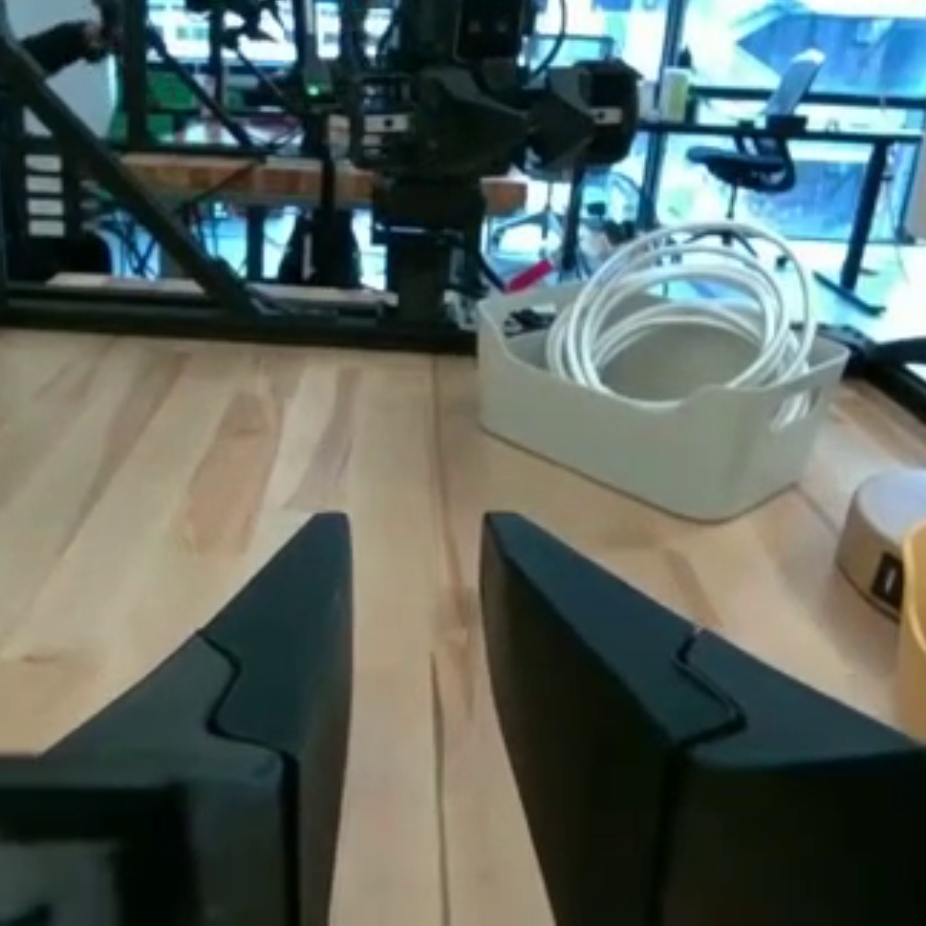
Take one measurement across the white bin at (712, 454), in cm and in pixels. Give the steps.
Actual size: about 20.0 cm
Opposite edges: (478, 367), (815, 441)
Size in pixels = sqrt((815 - 478)^2 + (441 - 367)^2) = 345 px
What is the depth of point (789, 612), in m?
0.425
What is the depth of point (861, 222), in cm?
449.3
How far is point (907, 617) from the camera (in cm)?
32.9
